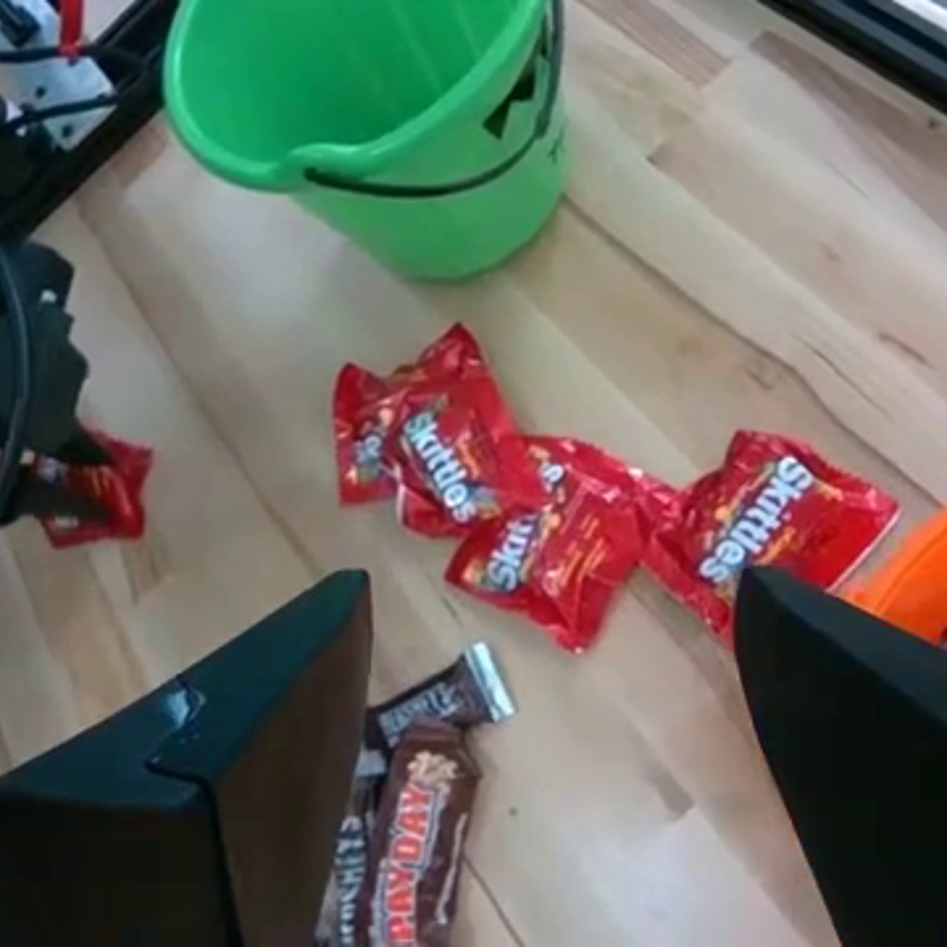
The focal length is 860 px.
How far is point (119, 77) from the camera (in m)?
0.558
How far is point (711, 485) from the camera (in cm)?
34.6
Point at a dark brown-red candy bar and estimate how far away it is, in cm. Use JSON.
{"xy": [406, 908], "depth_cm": 31.6}
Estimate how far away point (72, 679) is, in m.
0.435
